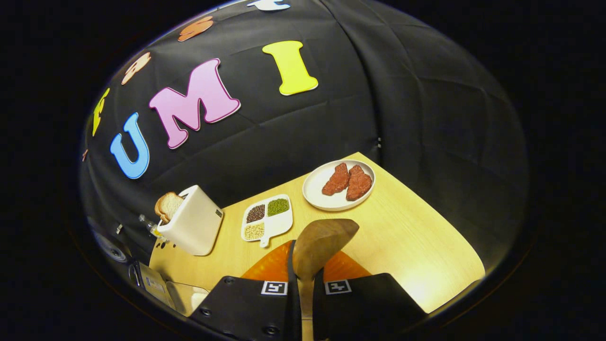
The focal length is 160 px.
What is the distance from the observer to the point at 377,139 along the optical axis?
0.744 metres

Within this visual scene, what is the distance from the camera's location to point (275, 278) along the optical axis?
0.227 ft

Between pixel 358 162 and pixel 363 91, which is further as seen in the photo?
pixel 363 91

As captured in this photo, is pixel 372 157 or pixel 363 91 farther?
pixel 372 157

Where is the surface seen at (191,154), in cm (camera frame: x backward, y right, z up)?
(-48.2, -45.1, 9.1)

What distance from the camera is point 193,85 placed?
1.182ft

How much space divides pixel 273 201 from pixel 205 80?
577mm

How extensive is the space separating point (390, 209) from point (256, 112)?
1.809 ft

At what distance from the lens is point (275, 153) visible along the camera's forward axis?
603 millimetres

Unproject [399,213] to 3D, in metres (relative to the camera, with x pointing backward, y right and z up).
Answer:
(-0.269, 0.206, -0.095)

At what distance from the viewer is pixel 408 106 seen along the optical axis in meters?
0.485

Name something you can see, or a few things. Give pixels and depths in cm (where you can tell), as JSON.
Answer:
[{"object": "wooden spoon", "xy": [318, 246]}, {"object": "table", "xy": [416, 237], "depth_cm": 20.5}]

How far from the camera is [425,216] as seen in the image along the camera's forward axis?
0.229 metres

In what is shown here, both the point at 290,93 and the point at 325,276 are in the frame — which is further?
the point at 290,93

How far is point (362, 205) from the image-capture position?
332 millimetres

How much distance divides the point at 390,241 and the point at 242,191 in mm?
590

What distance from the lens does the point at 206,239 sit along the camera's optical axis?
0.343 m

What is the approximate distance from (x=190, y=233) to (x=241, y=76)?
61.2cm
